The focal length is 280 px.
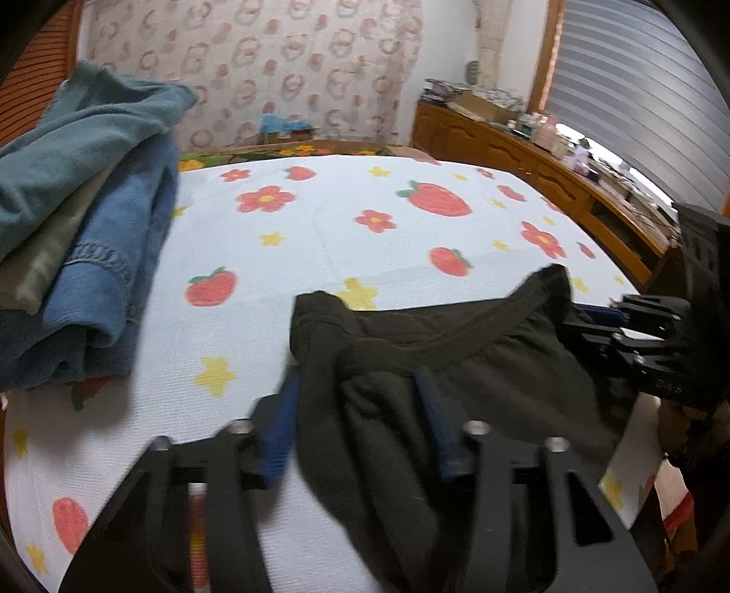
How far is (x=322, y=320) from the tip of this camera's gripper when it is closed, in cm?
3.2

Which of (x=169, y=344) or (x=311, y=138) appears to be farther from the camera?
(x=311, y=138)

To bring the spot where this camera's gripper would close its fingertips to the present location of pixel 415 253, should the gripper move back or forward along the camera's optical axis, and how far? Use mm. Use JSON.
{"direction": "forward", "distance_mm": 61}

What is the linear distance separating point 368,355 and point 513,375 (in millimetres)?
81

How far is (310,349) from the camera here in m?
0.119

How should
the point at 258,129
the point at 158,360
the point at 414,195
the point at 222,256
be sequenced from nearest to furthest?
the point at 158,360, the point at 222,256, the point at 414,195, the point at 258,129

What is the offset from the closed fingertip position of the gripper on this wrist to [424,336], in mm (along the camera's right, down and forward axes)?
(34, -19, 10)

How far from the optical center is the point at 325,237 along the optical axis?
18.8 cm

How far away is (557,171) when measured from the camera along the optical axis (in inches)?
36.14

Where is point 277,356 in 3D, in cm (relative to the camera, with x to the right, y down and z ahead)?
(-3.6, 2.3, 12.4)

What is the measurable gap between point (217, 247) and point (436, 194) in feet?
0.702

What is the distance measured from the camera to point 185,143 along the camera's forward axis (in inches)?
50.84

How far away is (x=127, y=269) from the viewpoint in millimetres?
91

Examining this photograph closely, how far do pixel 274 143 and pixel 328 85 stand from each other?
54.1 cm

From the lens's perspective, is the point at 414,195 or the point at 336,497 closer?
the point at 336,497

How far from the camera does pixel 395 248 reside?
0.627ft

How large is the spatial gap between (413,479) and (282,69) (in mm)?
1915

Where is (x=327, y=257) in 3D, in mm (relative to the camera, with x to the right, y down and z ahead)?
(-19, -31, 175)

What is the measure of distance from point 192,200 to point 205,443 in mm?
212

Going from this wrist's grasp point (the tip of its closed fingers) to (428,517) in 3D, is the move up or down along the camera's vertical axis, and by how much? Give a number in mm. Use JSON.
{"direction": "down", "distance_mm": 36}

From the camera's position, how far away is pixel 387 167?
0.970 ft

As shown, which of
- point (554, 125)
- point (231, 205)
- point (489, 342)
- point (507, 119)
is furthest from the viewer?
point (507, 119)

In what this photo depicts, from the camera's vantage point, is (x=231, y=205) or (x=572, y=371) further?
(x=231, y=205)

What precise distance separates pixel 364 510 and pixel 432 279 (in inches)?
5.43

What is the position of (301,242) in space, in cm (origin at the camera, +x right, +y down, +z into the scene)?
(-3.7, -4.2, 18.1)

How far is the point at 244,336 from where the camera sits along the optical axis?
128mm

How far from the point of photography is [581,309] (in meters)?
0.159
